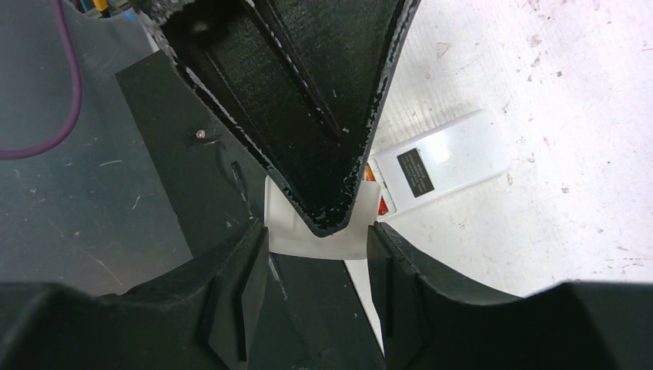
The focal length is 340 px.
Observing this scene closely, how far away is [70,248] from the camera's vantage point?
0.340m

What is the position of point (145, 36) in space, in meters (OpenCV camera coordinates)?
(-0.167, -0.139, 0.311)

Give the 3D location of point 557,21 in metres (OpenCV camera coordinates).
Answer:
(0.187, -0.130, 0.265)

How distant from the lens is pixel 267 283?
31.0 cm

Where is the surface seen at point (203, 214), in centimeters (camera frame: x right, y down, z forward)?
(-11.3, 2.8, 31.4)

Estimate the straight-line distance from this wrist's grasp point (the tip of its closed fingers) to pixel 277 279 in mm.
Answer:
179

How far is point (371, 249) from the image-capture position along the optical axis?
0.435 ft

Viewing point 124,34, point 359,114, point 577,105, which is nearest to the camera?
point 359,114

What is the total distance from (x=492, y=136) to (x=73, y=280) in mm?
423

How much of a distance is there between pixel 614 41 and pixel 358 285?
0.941 feet

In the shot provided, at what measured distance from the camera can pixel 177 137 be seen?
311 millimetres

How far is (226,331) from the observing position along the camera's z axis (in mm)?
82

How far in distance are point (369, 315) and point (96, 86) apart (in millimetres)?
338

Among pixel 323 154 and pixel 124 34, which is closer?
pixel 323 154

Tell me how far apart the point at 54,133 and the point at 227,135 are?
0.185 m

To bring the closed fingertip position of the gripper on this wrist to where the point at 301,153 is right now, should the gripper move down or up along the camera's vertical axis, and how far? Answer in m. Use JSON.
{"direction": "up", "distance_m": 0.027}

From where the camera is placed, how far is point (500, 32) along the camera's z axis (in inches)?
10.66

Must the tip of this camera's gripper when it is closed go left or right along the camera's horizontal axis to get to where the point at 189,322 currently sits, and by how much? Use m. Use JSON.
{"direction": "left", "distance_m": 0.021}

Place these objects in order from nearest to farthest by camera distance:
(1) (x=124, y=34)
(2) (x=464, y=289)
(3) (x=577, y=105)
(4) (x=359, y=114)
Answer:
1. (2) (x=464, y=289)
2. (4) (x=359, y=114)
3. (3) (x=577, y=105)
4. (1) (x=124, y=34)

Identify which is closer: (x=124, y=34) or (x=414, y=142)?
(x=414, y=142)

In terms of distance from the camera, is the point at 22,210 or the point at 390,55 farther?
the point at 22,210

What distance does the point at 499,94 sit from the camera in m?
0.274

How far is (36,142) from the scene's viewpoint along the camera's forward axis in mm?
335

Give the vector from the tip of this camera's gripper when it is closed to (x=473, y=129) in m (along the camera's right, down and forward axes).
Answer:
(0.121, -0.062, 0.113)

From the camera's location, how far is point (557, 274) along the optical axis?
0.278 m

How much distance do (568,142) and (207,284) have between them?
30.3cm

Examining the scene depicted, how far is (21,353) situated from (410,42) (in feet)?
0.991
